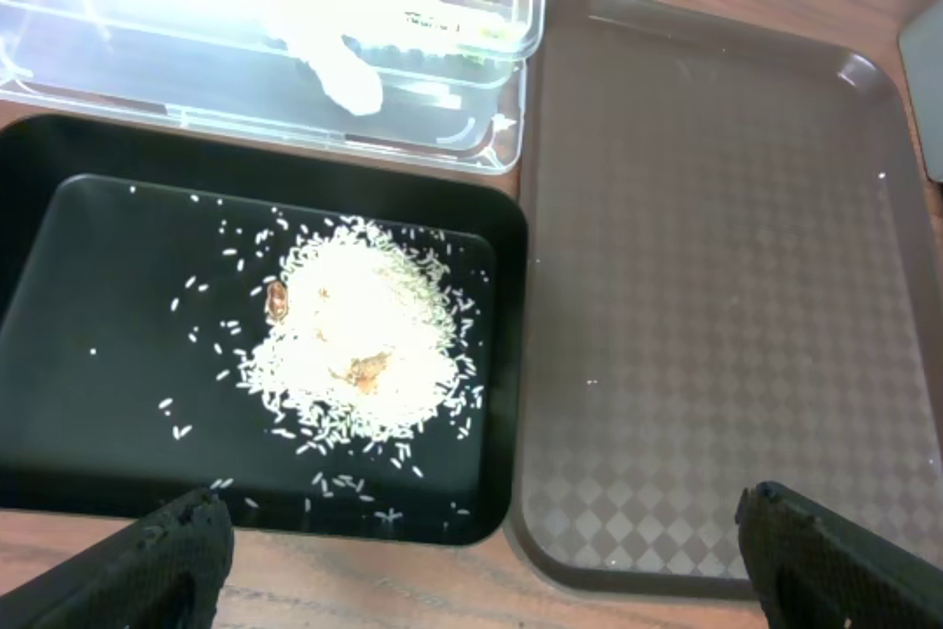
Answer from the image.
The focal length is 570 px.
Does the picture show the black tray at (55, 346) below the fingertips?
Nope.
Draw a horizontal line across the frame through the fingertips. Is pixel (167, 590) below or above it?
In the frame, pixel (167, 590) is below the fingertips.
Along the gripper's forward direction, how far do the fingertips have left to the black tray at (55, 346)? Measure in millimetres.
It's 176 millimetres.
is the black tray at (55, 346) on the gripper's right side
nope
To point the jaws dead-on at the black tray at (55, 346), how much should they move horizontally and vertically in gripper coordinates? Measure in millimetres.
Shift 215 millimetres left and 66 millimetres down.
